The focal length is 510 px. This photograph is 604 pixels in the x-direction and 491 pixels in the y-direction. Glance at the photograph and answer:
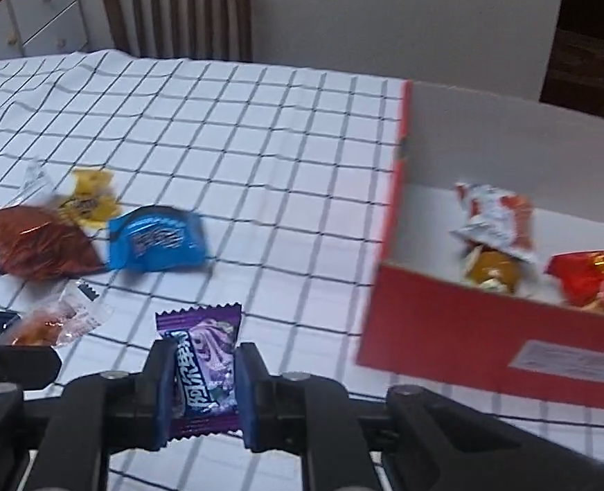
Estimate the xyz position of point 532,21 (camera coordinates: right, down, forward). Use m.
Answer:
(0.606, -0.548, 1.126)

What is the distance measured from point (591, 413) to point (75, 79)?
0.675 meters

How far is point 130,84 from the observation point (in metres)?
0.604

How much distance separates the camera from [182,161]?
1.631ft

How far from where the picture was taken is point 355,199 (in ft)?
1.517

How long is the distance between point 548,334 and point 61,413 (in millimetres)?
267

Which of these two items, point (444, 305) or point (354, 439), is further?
point (444, 305)

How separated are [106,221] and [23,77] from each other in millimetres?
368

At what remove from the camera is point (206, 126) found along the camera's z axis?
21.17 inches

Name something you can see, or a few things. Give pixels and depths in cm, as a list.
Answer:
- purple candy [203, 363]: 12.7 cm

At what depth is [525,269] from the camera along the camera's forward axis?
401mm

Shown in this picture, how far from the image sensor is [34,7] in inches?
39.85

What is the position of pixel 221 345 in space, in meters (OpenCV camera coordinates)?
(-0.020, 0.026, 0.129)

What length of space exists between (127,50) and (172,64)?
2.572 feet

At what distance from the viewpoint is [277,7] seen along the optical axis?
1.202 metres

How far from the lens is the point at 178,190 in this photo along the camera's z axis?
46.6cm

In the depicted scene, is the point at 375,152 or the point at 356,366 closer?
the point at 356,366

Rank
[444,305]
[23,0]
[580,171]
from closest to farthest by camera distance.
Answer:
1. [444,305]
2. [580,171]
3. [23,0]
